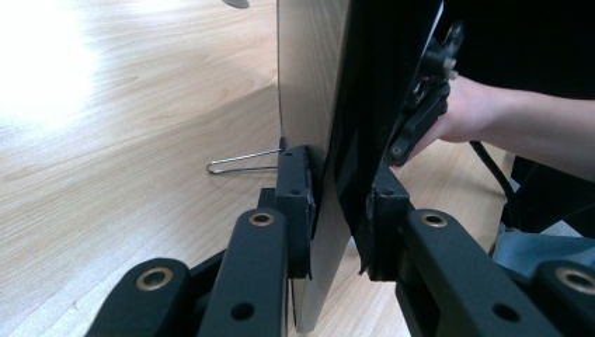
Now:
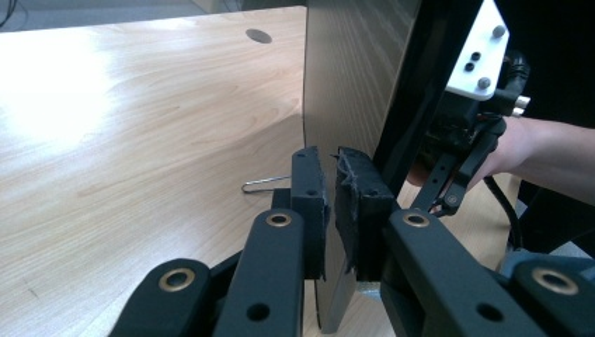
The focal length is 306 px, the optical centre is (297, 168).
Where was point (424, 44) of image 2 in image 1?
moved
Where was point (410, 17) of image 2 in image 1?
moved
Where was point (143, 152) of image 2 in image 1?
[91, 128]
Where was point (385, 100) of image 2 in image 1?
[338, 30]
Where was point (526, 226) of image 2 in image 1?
[520, 204]
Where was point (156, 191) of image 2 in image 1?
[104, 173]
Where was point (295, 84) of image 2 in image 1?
[274, 54]
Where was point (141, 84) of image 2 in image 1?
[92, 52]
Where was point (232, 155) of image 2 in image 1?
[197, 131]
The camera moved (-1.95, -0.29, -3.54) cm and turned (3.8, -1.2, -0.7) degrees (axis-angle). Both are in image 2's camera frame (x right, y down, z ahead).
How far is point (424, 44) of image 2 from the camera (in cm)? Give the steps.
In image 1: it moved, so can't triangulate
Estimated depth ≈ 7.2 cm
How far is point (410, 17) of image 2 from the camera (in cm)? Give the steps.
In image 1: it moved, so can't triangulate
Estimated depth ≈ 7.3 cm
